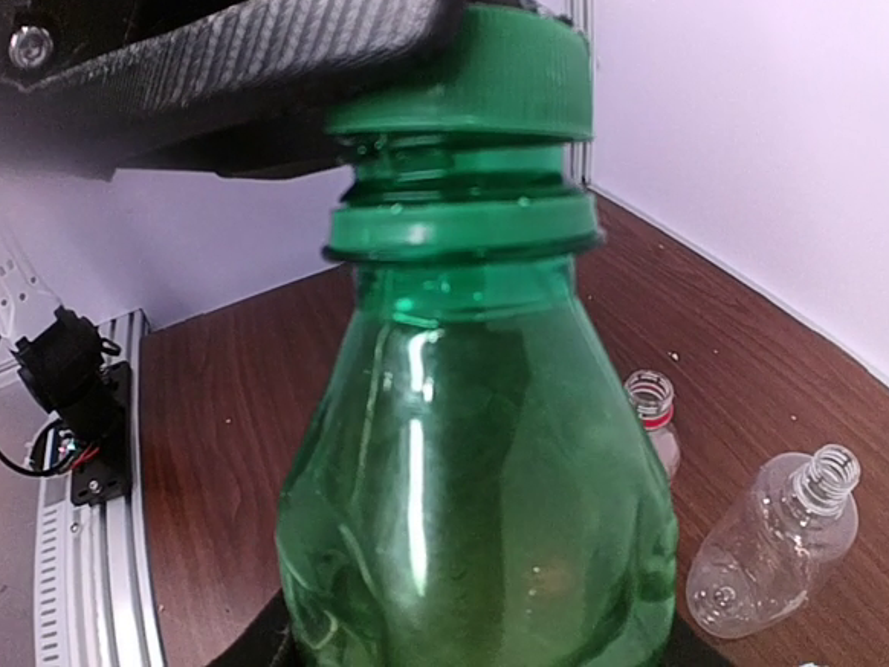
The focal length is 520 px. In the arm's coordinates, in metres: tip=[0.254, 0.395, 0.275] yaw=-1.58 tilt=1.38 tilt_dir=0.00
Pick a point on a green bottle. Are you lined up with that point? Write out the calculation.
Green bottle: at (475, 518)
Spot straight below the gripper: (466, 575)
Offset right in the picture: about 0.004 m
Offset up in the picture: about -0.015 m (measured in the arm's xy plane; from this camera angle, the point appears above the landing spot)
Picture right, in the arm's axes = (cos(yaw), sin(yaw)) = (cos(-1.58), sin(-1.58)) = (-0.009, -1.000)
Picture up, in the arm's axes = (-sin(yaw), cos(yaw)) = (1.000, -0.009)
Move = offset right * picture right + offset up * picture up = 0.004 * (-0.009, -1.000) + (-0.015) * (1.000, -0.009) = (-0.015, -0.004) m
Target = tip + move = (0.254, 0.395) + (-0.015, -0.004) = (0.239, 0.391) m
Length of the move = sqrt((-0.015)^2 + (-0.004)^2) = 0.016 m
Lined up (within 0.02 m)? 0.016 < 0.02, so yes
